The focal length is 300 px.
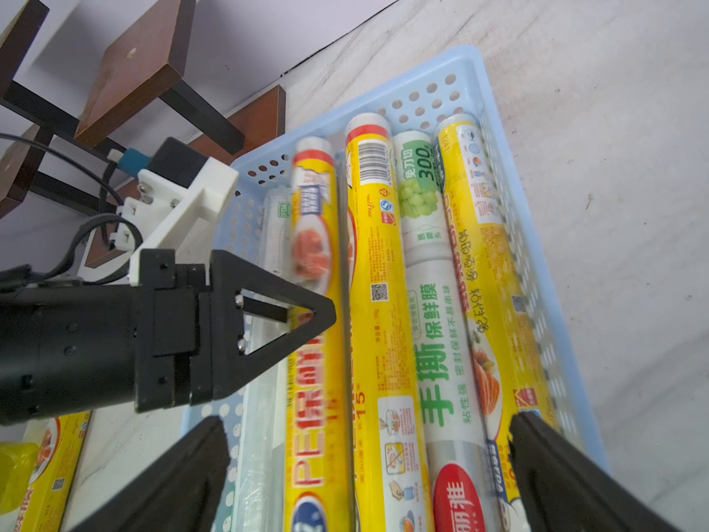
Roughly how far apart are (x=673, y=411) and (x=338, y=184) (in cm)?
26.1

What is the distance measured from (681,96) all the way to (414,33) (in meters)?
0.280

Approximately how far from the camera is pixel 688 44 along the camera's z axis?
214 mm

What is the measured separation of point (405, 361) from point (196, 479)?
0.373 feet

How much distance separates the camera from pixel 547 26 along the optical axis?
11.00 inches

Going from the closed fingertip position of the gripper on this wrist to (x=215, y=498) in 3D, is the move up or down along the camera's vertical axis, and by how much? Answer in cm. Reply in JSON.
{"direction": "down", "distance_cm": 1.9}

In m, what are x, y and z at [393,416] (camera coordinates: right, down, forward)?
(0.021, 0.075, 0.159)

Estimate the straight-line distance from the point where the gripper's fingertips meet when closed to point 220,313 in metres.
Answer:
0.096

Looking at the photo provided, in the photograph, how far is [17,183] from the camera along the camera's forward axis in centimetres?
41.2

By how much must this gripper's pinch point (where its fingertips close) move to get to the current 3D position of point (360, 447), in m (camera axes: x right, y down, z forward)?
(-0.001, 0.042, 0.065)

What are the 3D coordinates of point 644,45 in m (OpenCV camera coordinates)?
(0.238, -0.168, 0.230)

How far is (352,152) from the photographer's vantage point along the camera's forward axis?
0.775ft

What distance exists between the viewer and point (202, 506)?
0.090 metres

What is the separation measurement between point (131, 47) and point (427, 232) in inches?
15.33

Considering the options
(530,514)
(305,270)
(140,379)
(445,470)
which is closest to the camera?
(530,514)

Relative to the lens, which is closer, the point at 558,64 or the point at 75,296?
the point at 75,296

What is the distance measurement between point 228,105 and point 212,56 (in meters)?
0.077

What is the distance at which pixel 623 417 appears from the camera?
17.2cm

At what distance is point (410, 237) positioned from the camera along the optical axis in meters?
0.226

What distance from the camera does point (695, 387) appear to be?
16.1 cm

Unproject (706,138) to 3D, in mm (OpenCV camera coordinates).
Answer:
(241, -81, 192)

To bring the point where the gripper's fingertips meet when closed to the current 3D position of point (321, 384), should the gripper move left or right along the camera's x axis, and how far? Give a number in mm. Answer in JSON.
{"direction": "left", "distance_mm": 25}

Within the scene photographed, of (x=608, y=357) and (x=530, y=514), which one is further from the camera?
(x=608, y=357)

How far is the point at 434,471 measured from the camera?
16.8 centimetres

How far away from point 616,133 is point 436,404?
235mm

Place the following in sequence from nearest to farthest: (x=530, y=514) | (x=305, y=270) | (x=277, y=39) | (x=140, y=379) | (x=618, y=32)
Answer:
(x=530, y=514) → (x=140, y=379) → (x=305, y=270) → (x=618, y=32) → (x=277, y=39)

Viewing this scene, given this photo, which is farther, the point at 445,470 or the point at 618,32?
the point at 618,32
